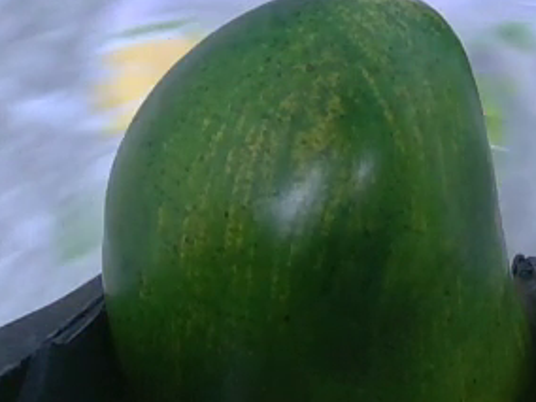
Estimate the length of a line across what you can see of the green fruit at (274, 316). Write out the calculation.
Actual size ≈ 5.7 cm
Endpoints: (116, 351), (507, 266)
Size in pixels = √((507 - 116)² + (351 - 266)²) = 400 px
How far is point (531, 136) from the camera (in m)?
0.464
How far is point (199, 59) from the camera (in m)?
0.102
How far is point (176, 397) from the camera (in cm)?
9.9
